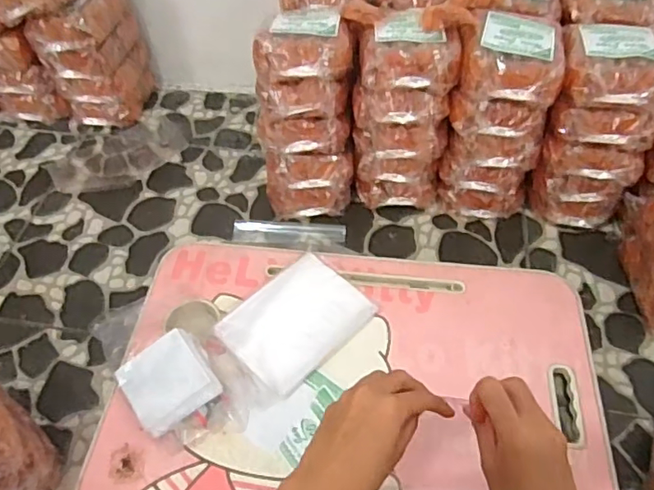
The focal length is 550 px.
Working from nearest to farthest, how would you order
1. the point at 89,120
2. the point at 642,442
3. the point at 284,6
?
the point at 642,442
the point at 284,6
the point at 89,120

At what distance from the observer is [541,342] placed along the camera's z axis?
2.303 ft

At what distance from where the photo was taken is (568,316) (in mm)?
722

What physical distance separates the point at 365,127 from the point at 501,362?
361mm

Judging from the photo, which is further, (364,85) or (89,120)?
(89,120)

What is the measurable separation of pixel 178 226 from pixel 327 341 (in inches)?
13.39

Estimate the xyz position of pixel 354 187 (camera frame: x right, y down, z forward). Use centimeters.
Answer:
(4.5, -9.1, 88.0)

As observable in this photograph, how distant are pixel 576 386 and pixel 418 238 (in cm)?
31.2

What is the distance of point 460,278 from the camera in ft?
2.525

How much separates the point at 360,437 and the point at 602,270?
0.644 metres

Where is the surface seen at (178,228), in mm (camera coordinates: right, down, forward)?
(-239, -27, 885)

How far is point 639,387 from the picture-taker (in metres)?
0.711

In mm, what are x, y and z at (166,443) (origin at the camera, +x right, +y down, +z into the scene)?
(-183, 227, 629)

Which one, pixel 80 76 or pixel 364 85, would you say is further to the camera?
pixel 80 76

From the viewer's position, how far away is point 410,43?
704mm

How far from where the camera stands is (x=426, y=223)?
2.905 ft

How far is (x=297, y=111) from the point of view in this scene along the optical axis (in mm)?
775

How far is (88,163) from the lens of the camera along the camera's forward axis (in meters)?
0.961

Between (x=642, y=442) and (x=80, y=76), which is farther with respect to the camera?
(x=80, y=76)

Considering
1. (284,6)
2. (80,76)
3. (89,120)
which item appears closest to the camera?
(284,6)

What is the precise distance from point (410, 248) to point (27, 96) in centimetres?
73.0

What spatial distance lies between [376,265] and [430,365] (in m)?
0.165

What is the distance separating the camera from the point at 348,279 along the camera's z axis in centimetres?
78.4
